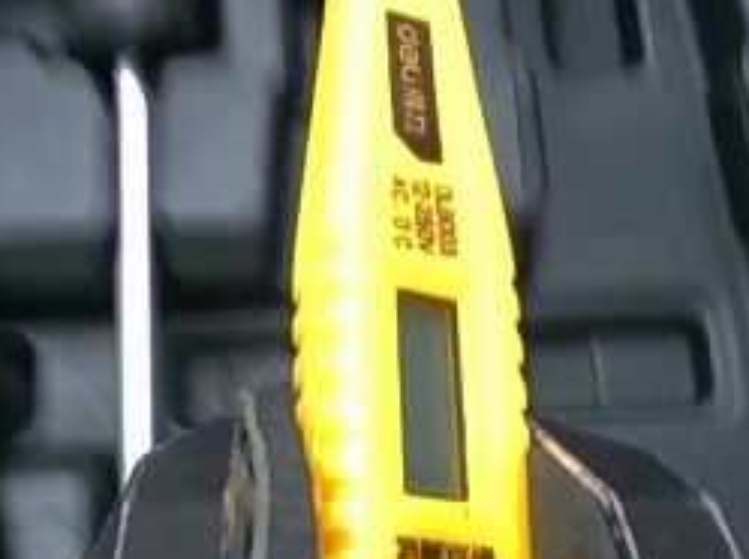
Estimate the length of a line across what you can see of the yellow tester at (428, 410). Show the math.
Real size ≈ 1.7 cm
Endpoints: (298, 418), (524, 405)
Size in pixels = sqrt((524 - 298)^2 + (418 - 405)^2) = 226 px
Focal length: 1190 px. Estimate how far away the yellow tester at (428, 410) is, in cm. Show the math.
Distance from the camera = focal length * real size / size in pixels = 1190 * 1.7 / 226 = 9.0 cm
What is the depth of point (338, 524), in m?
0.080
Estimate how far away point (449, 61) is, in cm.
10.0
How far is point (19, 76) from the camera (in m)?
0.143
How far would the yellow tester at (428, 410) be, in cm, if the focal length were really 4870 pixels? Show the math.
Distance from the camera = focal length * real size / size in pixels = 4870 * 1.7 / 226 = 36.6 cm
